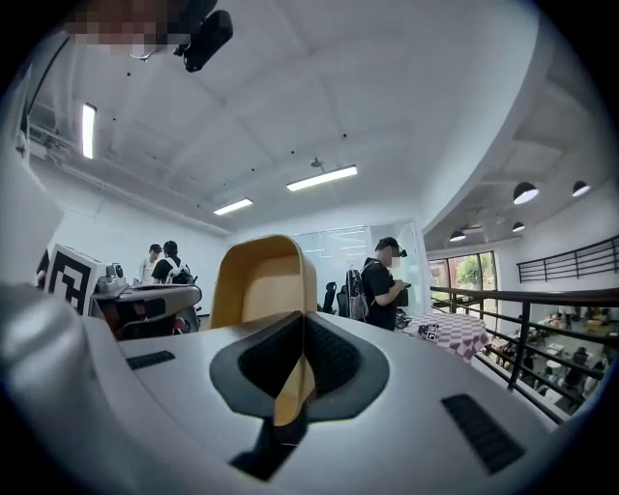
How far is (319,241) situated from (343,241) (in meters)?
0.550

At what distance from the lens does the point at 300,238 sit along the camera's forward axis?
11.574 ft

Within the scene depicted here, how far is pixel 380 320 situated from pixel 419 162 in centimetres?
275.3

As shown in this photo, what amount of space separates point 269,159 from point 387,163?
2.510 meters

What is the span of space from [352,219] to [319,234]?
0.809m

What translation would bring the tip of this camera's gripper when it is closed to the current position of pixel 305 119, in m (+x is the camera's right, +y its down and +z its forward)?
(-0.052, -2.073, 1.875)

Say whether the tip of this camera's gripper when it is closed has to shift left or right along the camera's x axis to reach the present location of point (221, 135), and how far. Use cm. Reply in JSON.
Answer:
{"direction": "left", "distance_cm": 158.3}

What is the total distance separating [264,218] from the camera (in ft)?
13.473

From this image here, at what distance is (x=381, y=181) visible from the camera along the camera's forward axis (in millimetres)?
2981

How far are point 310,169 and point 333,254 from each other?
1.896m

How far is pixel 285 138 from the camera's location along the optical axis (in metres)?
2.345

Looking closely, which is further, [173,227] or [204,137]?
[173,227]

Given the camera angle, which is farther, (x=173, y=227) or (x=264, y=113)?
(x=173, y=227)

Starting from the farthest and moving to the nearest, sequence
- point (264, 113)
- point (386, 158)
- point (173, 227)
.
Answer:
point (173, 227) > point (386, 158) > point (264, 113)

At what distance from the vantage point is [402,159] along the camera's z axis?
8.217ft

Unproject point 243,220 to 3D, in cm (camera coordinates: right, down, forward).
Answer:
(-209.6, -70.8, 445.0)

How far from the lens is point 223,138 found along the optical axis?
217.3 cm

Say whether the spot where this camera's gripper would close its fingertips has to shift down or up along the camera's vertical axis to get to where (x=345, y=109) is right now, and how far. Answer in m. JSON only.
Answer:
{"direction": "up", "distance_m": 2.129}

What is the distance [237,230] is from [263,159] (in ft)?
8.480

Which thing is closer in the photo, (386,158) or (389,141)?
(389,141)

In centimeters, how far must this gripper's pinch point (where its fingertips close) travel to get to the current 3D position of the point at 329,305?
256.9

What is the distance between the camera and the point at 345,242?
3101 mm

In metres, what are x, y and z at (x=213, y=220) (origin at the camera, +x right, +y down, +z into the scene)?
(-2.977, -0.690, 4.093)

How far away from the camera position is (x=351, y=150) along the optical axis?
2503 mm

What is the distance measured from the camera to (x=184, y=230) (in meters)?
3.436

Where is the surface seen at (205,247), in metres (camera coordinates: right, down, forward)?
(-3.159, 0.123, 3.964)

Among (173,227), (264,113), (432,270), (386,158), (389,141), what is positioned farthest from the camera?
(432,270)
